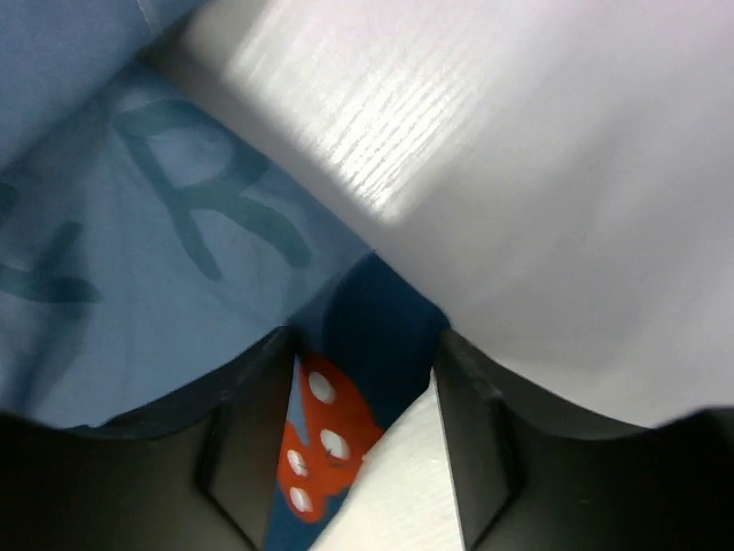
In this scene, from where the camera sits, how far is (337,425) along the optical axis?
145 mm

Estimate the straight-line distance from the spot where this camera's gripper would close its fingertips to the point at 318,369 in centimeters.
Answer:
1.8

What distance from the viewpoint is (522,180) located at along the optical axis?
0.411ft

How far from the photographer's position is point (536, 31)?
0.113 meters

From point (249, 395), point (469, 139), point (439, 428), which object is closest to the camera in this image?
point (249, 395)

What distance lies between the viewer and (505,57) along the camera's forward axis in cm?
11.7

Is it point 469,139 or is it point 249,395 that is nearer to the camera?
point 249,395

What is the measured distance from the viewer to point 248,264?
142 mm

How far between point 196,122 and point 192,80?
16mm

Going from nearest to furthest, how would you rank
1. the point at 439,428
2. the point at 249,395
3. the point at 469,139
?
the point at 249,395 → the point at 469,139 → the point at 439,428

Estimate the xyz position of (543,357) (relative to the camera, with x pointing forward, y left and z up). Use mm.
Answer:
(140, -56, -26)

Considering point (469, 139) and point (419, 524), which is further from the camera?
point (419, 524)

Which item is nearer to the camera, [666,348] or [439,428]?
[666,348]

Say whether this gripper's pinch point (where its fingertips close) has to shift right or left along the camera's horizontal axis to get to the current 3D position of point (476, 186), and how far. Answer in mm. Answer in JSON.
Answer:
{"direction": "right", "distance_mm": 32}

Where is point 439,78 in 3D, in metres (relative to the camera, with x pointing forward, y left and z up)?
(0.123, -0.021, 0.053)

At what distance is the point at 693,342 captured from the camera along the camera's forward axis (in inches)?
4.95

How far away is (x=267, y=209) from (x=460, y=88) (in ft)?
0.212

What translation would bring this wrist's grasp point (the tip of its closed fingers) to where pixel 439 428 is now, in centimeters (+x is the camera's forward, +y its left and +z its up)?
(1.1, -2.7, -3.4)

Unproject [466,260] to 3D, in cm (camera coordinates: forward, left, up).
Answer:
(13.7, -3.1, 0.4)

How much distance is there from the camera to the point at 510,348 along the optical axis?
142mm

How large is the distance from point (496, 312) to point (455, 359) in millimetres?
32

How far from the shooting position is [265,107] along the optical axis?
5.50 inches

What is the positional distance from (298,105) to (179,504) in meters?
0.111

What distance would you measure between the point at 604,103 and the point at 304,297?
98 millimetres

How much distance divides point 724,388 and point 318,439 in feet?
0.397

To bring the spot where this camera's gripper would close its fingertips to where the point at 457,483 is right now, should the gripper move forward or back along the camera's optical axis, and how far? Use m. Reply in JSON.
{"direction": "back", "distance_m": 0.031}

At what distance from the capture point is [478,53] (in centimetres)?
11.8
